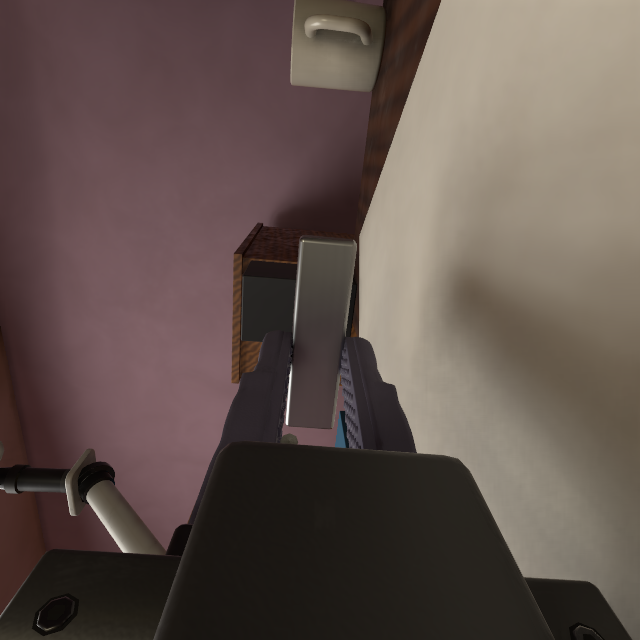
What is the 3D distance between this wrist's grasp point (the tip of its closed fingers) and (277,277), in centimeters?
28.8

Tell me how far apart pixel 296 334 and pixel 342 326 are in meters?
0.019

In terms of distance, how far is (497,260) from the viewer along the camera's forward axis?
12.3 cm

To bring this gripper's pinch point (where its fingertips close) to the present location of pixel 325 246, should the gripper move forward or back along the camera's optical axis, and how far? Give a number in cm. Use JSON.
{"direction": "back", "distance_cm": 2.0}

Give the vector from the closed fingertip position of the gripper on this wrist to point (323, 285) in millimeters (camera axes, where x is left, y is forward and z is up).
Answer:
(-3, -14, 27)

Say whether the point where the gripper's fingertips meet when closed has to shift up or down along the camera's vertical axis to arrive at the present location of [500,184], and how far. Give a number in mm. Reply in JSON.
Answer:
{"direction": "up", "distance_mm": 56}

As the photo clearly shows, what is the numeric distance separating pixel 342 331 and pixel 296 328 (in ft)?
0.061

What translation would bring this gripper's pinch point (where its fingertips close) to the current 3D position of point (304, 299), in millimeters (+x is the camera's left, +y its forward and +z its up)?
(5, -12, 22)

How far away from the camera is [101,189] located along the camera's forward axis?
2148mm

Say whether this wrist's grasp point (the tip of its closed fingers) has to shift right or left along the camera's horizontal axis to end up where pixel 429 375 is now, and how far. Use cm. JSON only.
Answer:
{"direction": "right", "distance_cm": 4.9}

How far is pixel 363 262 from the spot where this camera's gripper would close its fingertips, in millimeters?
204

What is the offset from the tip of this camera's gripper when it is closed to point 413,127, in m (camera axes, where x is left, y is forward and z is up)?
(-0.055, 0.059, 0.124)

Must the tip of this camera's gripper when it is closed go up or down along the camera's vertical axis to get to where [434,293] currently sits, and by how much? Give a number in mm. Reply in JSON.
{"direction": "up", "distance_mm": 25}

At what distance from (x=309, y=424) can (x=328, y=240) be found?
0.082 meters

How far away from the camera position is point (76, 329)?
2422 millimetres

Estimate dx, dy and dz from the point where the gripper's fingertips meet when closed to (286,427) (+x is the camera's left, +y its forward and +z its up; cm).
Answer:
(23.1, 258.0, -73.1)

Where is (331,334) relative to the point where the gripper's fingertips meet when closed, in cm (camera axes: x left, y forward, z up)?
(-0.6, -0.7, 0.8)

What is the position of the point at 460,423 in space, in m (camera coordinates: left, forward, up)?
(-0.050, 0.141, -0.037)

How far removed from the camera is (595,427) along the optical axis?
0.080m

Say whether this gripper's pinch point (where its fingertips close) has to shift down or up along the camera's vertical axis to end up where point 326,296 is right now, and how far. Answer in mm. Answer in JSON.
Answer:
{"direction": "up", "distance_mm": 23}
